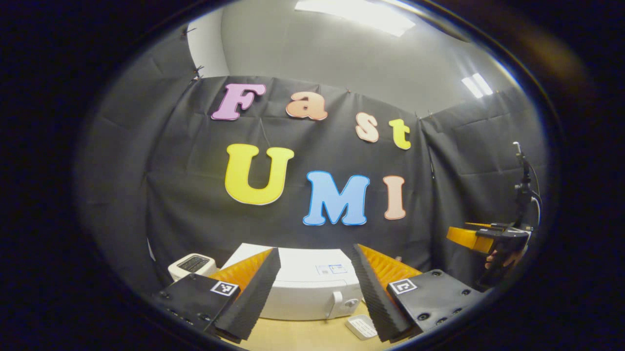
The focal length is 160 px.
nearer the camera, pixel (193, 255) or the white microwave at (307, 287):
the white microwave at (307, 287)
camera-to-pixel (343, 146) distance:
895 millimetres
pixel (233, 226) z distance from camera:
645 millimetres
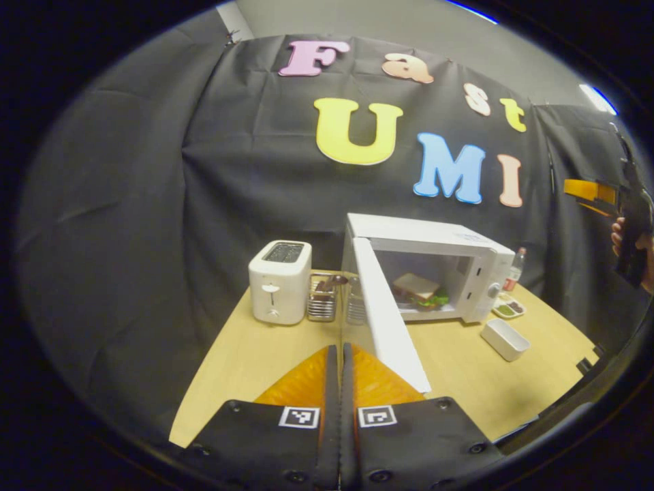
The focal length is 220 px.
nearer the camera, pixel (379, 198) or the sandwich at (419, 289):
the sandwich at (419, 289)
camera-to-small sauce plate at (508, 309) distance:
554 millimetres
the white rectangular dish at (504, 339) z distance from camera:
382 millimetres
